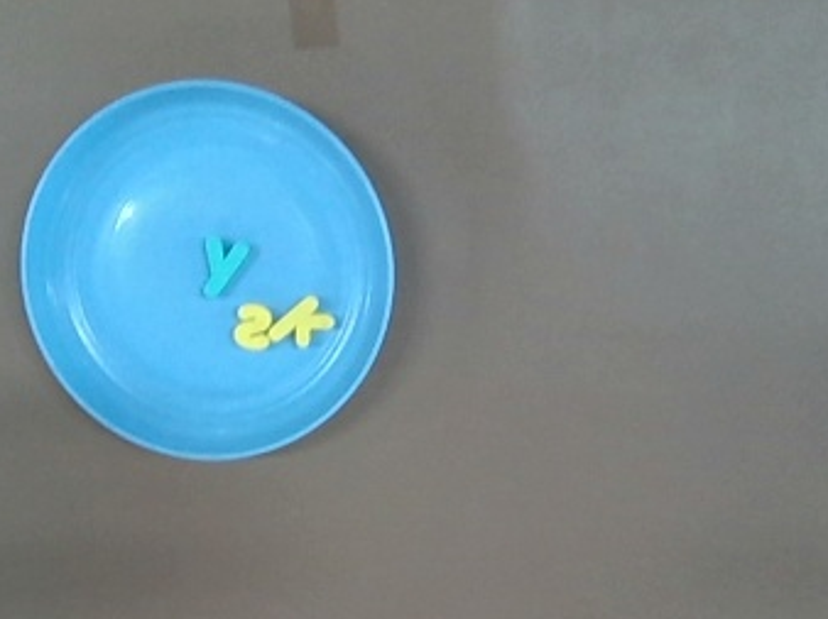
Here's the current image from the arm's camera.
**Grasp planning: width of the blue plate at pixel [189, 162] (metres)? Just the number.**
0.196

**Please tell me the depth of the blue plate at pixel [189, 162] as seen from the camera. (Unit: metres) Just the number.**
0.506

